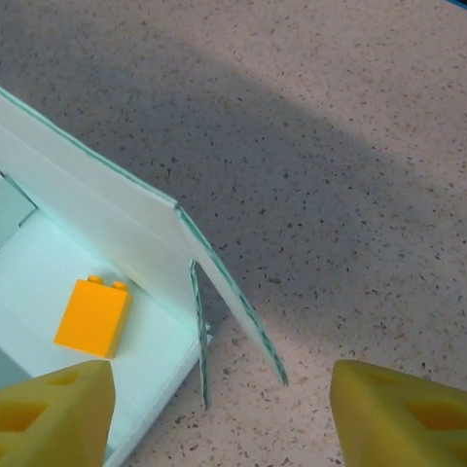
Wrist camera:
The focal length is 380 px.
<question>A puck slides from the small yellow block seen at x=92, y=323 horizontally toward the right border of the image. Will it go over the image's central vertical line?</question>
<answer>yes</answer>
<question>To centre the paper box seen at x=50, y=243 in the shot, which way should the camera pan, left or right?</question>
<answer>left</answer>
